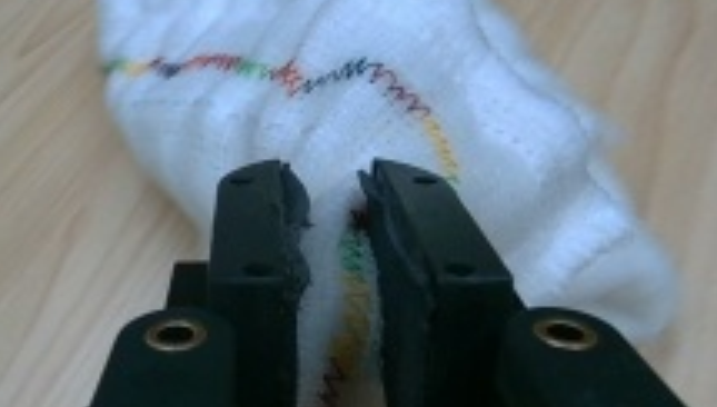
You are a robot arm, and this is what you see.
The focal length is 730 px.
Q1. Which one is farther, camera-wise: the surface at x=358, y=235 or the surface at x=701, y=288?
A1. the surface at x=701, y=288

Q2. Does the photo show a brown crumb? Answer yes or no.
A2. no

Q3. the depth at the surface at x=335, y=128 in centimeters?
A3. about 11.5 cm

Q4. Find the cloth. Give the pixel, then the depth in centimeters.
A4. x=371, y=128, 11.6 cm

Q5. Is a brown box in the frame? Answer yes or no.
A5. no

